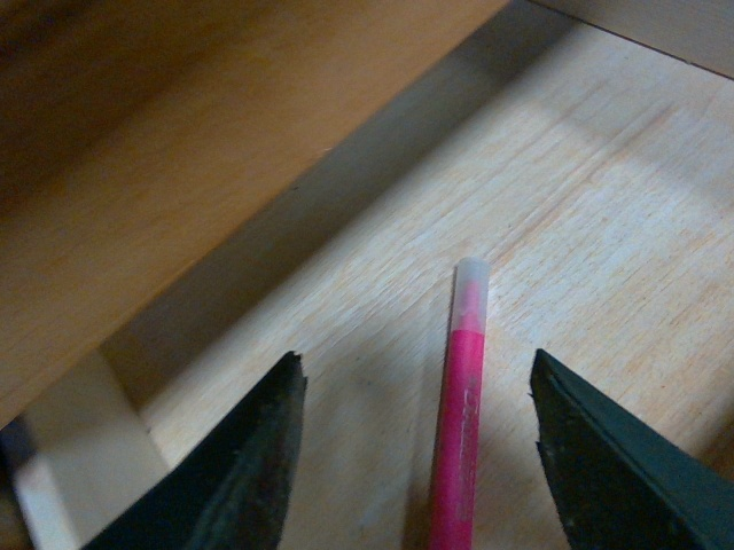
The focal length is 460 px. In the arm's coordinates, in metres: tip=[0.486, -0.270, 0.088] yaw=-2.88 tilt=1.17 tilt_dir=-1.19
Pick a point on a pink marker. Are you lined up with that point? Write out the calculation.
Pink marker: pixel (454, 469)
Where the gripper would land if lowered vertically: (453, 465)
Gap right in the image ≈ 0.000 m
Gap up in the image ≈ -0.001 m
Image right, in the arm's axes = (cos(yaw), sin(yaw)) = (cos(-2.88), sin(-2.88)) = (-0.966, -0.259)
Image up, in the arm's axes = (-sin(yaw), cos(yaw)) = (0.259, -0.966)
Move = gap right × image right + gap up × image up = 0.000 × (-0.966, -0.259) + (-0.001) × (0.259, -0.966) = (0.000, 0.001) m
Goal = tip + move = (0.486, -0.270) + (0.000, 0.001) = (0.486, -0.269) m
Distance to move = √(0.000² + 0.001²) = 0.001 m
Lined up (within 0.02 m)? 0.001 < 0.02, so yes
